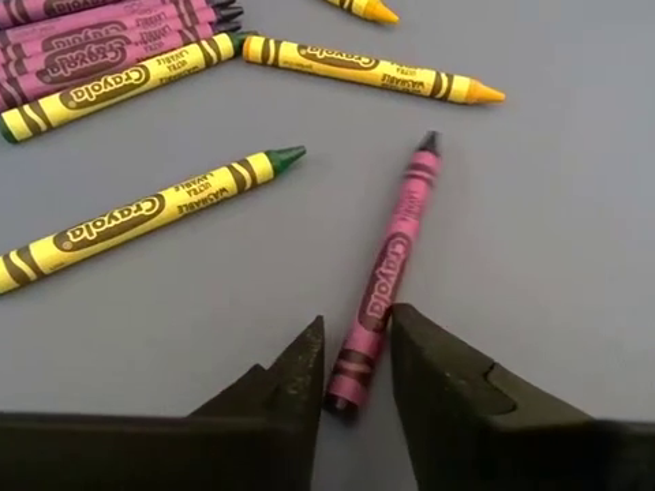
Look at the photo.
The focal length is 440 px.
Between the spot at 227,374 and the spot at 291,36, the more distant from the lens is the spot at 291,36.
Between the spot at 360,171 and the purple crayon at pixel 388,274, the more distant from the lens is the spot at 360,171.
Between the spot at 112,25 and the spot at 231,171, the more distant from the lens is the spot at 112,25.
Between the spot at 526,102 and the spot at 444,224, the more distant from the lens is the spot at 526,102.
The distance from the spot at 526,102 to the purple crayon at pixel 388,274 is 9.1 cm.
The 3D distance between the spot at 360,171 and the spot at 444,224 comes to 3.0 cm.
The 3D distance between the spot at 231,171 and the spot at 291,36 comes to 7.3 cm.
